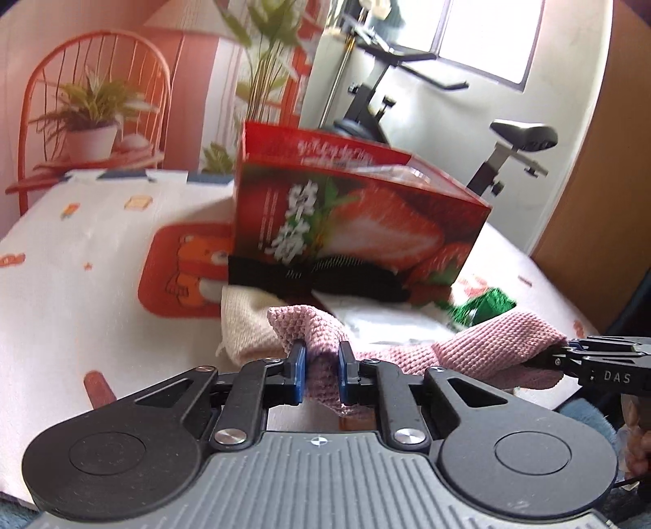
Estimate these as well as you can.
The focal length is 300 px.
Query: What's the length of the vector from the white plastic sheet at (379, 322) to the point at (434, 373)?
Result: 8 inches
Query: What's the length of the vector from the pink knitted cloth at (484, 350) to the point at (494, 409)?
Result: 5 inches
Query: What's the length of the vector from the point at (402, 277) to the point at (79, 403)?
Result: 15 inches
Query: What's the length of the vector from the point at (269, 113) to the point at (326, 514)?
Result: 42 inches
Query: What's the camera depth reading for the pink knitted cloth at (484, 350)?
Result: 7 inches
Query: Find out if the white plastic sheet at (379, 322) is farther than 8.9 inches from the camera
Result: yes
